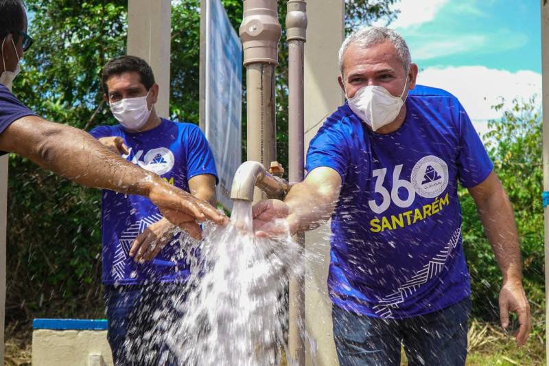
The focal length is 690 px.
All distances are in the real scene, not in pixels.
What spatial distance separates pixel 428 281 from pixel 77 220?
7.13 m

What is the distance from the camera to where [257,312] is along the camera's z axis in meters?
3.01

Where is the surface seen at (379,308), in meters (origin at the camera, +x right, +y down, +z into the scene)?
(0.43, 0.51, 2.81)

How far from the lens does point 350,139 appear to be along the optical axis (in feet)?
9.33

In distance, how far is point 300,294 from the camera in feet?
12.6

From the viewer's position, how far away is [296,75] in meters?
4.05

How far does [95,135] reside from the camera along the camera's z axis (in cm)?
369

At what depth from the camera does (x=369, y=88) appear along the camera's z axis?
9.36 ft

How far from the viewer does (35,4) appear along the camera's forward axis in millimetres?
11336

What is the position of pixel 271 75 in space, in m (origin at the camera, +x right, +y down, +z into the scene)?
(-0.02, -0.54, 3.51)

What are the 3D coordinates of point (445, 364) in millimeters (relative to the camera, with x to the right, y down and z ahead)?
(702, 743, 2828)

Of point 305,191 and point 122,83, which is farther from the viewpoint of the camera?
point 122,83

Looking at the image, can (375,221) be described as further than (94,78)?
No

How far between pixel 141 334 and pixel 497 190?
6.10 feet

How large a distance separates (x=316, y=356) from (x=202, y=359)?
208 cm

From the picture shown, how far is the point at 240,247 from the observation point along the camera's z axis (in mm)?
2576

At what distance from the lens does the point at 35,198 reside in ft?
30.5

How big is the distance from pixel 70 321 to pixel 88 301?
468 cm

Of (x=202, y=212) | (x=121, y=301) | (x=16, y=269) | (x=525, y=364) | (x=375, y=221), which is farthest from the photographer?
(x=16, y=269)

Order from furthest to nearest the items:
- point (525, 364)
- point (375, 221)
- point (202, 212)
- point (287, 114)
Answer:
point (287, 114) > point (525, 364) > point (375, 221) > point (202, 212)

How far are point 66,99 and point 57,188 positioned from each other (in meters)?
1.59

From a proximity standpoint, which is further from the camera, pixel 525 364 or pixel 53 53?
pixel 53 53

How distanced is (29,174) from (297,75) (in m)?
6.31
